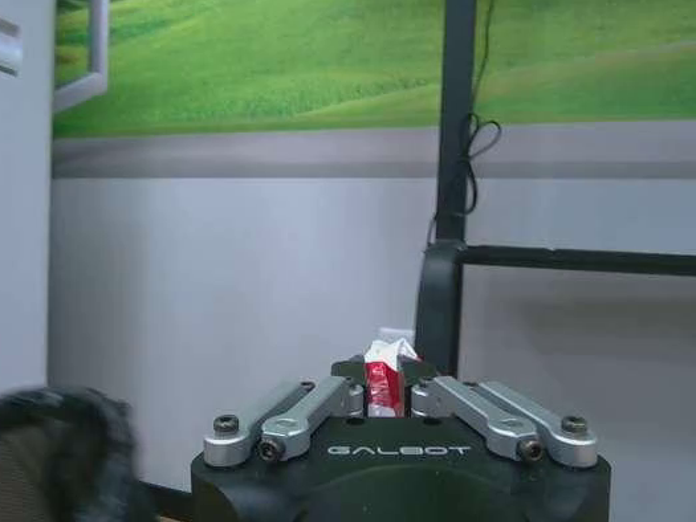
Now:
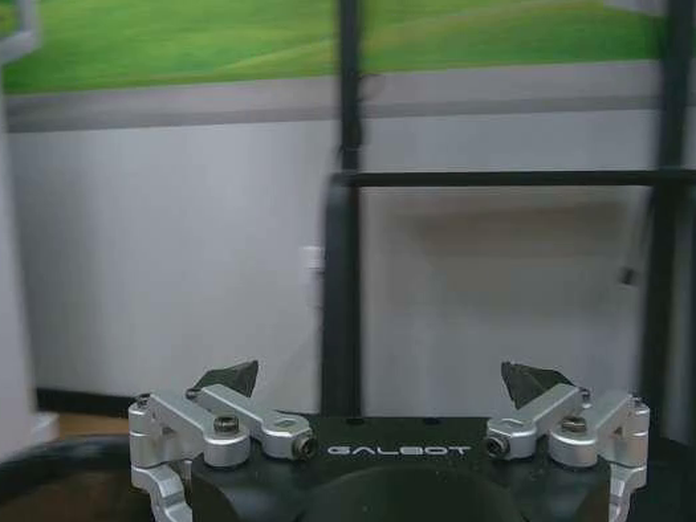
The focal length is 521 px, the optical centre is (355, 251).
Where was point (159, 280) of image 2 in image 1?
[209, 353]
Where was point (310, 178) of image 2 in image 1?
[397, 245]
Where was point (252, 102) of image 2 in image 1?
[333, 154]
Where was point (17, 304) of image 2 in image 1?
[44, 376]
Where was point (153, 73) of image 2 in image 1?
[223, 119]
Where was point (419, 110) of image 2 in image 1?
[537, 170]
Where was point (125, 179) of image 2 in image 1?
[182, 235]
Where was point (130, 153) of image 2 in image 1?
[190, 206]
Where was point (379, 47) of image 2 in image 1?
[490, 94]
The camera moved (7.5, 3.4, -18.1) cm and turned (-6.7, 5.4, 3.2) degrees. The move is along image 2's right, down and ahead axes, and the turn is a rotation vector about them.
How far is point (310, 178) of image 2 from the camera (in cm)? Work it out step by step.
Match in image 1: (397, 245)
Lens distortion: small
Corrected for the turn = (397, 245) rotated by (6.7, -5.4, -3.2) degrees = (346, 183)
Parallax in x = 346 - 310 = 36 px
Pixels from centre = 346 - 355 = -9 px
Depth = (focal length * move right - pixels from centre * move ahead) / parallax = (521 * 7.5 - (-9) * (-18.1)) / 36 = (3907.5 - 162.9) / 36 = 3744.6 / 36 = 104.0 cm
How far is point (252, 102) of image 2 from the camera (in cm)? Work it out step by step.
Match in image 1: (333, 154)
Lens distortion: small
Corrected for the turn = (333, 154) rotated by (6.7, -5.4, -3.2) degrees = (275, 91)
Parallax in x = 275 - 252 = 23 px
Pixels from centre = 275 - 355 = -80 px
Depth = (focal length * move right - pixels from centre * move ahead) / parallax = (521 * 7.5 - (-80) * (-18.1)) / 23 = (3907.5 - 1448) / 23 = 2459.5 / 23 = 106.9 cm
